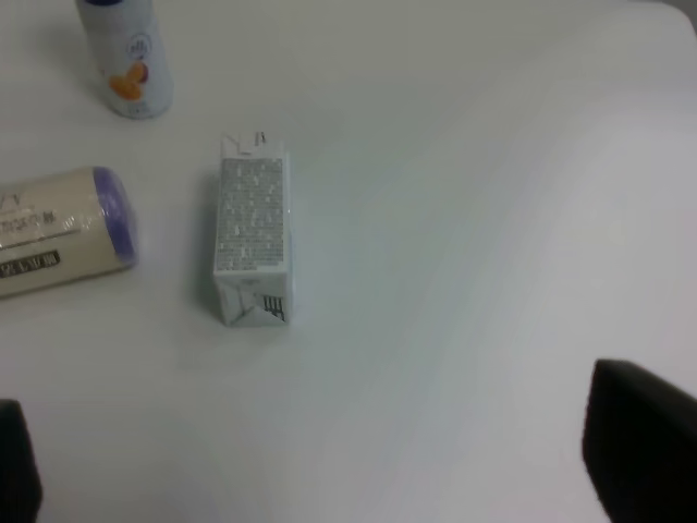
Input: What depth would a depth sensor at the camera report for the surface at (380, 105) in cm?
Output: 53.4
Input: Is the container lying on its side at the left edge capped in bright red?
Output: No, its end is purple.
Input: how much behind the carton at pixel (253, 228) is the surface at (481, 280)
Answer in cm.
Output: 6.8
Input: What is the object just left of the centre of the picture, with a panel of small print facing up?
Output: A small carton lying down.
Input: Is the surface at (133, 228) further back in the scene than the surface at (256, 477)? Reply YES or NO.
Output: YES
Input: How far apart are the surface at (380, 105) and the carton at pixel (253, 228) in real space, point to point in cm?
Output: 20.7
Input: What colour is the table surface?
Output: The table surface is white.
